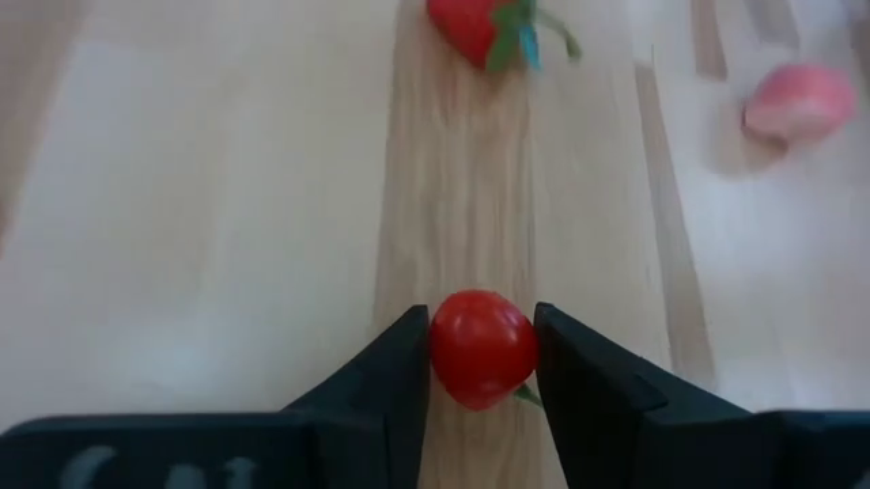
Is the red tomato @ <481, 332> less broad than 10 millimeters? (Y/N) N.
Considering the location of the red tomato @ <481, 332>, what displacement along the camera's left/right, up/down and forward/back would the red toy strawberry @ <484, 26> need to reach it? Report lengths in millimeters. Left: 5 millimeters / down: 83 millimeters / back: 39 millimeters.
